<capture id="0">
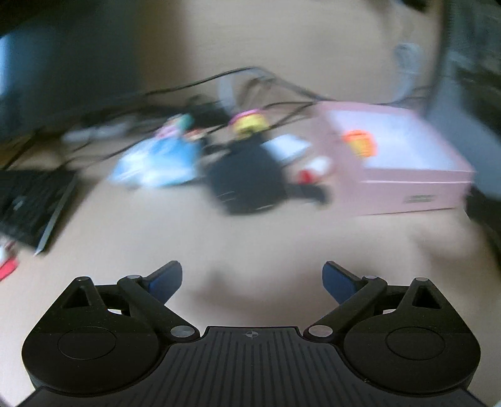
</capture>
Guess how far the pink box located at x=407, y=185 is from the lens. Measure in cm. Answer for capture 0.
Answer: 22.1 centimetres.
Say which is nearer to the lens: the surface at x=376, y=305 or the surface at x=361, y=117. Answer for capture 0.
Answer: The surface at x=376, y=305.
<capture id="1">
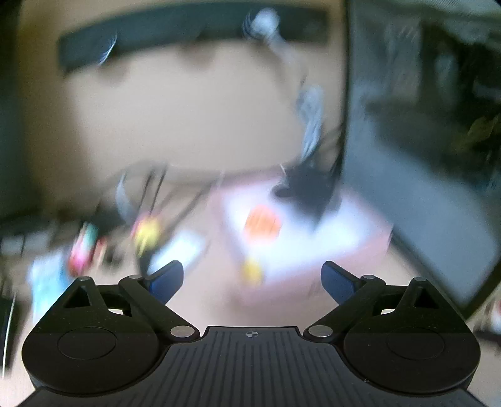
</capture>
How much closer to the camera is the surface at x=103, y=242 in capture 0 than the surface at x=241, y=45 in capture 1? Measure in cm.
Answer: 11.0 centimetres.
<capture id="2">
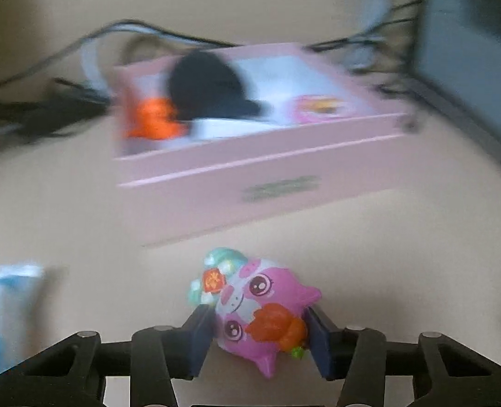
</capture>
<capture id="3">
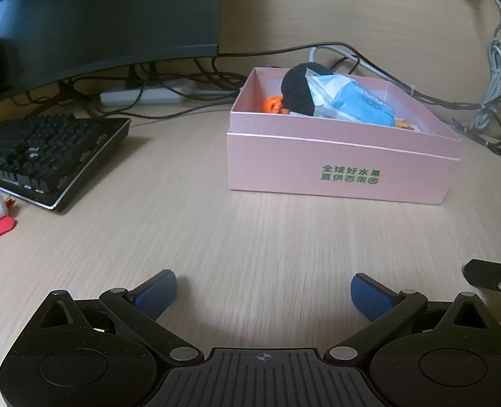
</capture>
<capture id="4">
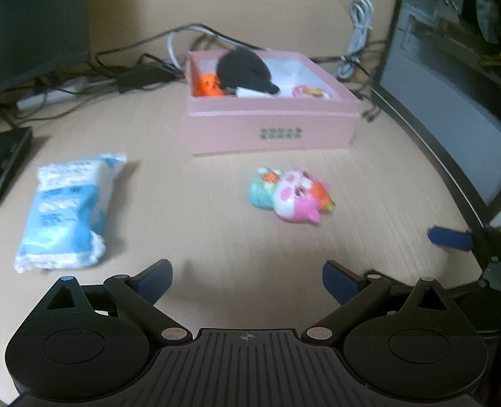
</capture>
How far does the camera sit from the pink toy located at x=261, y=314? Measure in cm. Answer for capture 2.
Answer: 13.0 centimetres.
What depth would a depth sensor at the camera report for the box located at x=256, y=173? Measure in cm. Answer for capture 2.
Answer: 21.7 centimetres.
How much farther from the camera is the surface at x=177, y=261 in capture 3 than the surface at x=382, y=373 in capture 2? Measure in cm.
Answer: 10.3 centimetres.
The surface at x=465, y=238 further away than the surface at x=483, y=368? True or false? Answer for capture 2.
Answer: True.
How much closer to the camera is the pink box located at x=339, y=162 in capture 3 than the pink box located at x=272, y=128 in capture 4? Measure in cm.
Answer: 5.6 centimetres.
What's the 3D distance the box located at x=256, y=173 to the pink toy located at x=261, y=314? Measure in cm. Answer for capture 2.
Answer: 10.6 centimetres.
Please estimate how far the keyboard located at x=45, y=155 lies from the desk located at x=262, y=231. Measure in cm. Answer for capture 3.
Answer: 24.6 centimetres.
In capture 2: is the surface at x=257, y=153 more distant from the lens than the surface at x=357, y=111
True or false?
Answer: False.
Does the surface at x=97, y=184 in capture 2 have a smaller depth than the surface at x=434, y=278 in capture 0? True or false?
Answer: False.
